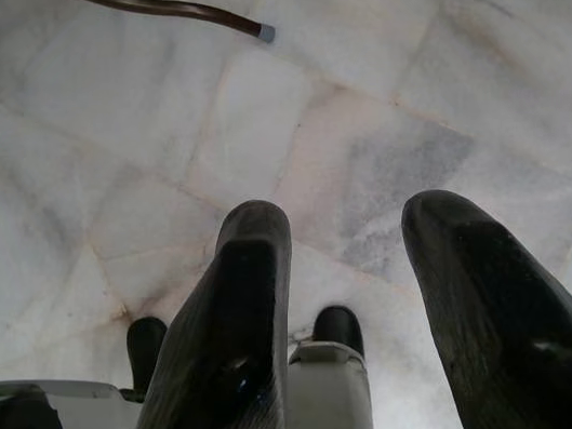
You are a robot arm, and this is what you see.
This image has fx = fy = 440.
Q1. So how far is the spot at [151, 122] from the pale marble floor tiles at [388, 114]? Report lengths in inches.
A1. 15.0 inches

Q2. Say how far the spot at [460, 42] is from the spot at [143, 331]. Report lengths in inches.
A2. 25.7 inches

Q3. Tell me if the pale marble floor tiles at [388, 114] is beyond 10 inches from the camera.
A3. yes

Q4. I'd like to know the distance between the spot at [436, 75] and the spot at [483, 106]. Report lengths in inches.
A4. 3.4 inches

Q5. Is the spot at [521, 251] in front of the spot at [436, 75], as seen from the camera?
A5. yes

